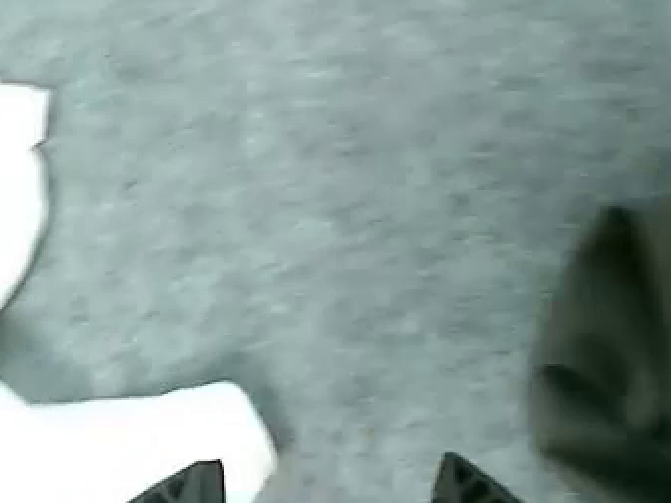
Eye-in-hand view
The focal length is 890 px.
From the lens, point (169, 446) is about 26 centimetres away.
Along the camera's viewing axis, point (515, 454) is 26 centimetres out.
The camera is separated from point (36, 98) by 29 centimetres.
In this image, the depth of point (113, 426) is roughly 27 centimetres.
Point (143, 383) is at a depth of 27 centimetres.
